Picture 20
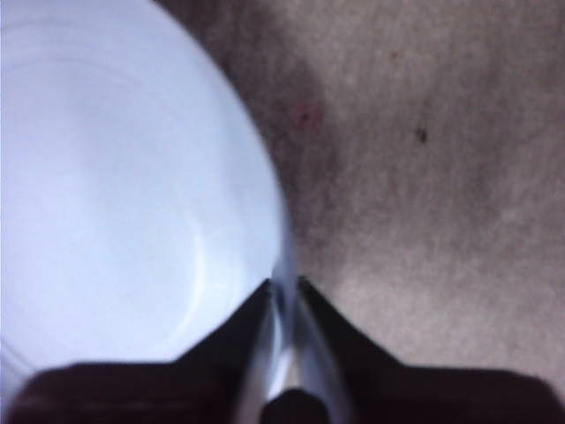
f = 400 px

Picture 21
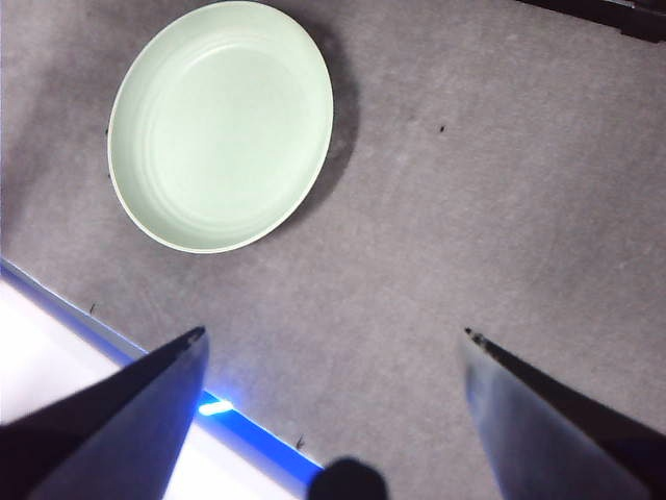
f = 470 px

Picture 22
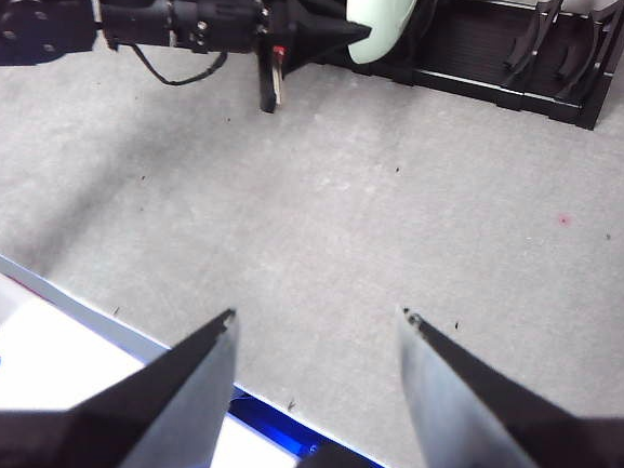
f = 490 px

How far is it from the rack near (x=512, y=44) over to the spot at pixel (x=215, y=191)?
348 mm

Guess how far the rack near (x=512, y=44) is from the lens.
493 mm

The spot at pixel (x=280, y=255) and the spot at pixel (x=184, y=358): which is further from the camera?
the spot at pixel (x=280, y=255)

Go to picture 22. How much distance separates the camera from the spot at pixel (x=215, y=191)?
544 mm

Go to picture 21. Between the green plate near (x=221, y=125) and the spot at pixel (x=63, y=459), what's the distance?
351 mm

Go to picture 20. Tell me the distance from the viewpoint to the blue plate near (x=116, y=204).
159 mm

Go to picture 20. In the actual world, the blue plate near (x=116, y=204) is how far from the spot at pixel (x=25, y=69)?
60 mm

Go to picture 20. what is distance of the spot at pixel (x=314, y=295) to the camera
116 mm

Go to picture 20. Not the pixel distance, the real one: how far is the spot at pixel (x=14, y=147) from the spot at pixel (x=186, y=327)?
100 mm

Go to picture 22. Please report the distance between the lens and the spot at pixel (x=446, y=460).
98 mm

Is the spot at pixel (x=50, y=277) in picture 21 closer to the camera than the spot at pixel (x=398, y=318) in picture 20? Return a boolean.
false

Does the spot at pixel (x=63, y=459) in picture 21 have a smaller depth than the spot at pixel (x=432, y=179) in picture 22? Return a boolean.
true

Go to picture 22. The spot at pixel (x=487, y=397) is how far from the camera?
87 mm

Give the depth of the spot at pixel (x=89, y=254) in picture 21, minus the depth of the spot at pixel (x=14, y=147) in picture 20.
260 mm

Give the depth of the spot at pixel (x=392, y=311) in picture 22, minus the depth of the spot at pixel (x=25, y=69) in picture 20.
292 mm

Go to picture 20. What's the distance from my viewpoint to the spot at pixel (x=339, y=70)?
127 mm

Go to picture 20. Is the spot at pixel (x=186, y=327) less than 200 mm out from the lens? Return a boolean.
true

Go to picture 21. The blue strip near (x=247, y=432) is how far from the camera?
357 mm

